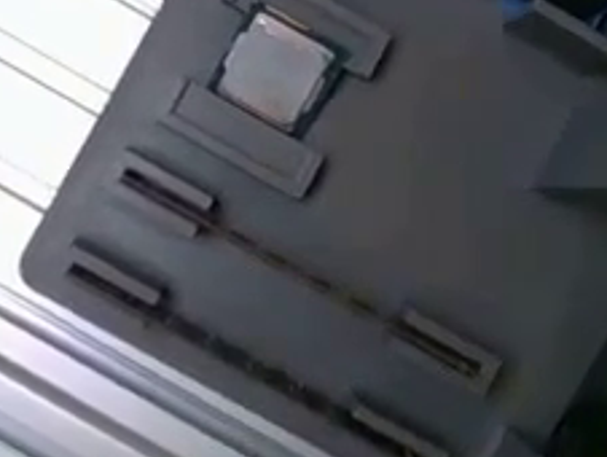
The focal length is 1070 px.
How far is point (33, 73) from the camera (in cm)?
37.3
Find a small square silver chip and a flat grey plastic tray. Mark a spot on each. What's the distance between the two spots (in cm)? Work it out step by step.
Small square silver chip: at (272, 68), depth ≈ 36.0 cm
Flat grey plastic tray: at (460, 216), depth ≈ 36.9 cm
Difference in the image plane ≈ 8.2 cm
Depth difference = 36.9 - 36.0 = 0.9 cm
Straight-line distance = √(difference in the image plane² + depth difference²) = √(8.2² + 0.9²) = 8.2 cm
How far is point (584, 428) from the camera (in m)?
0.327
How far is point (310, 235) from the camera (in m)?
0.367
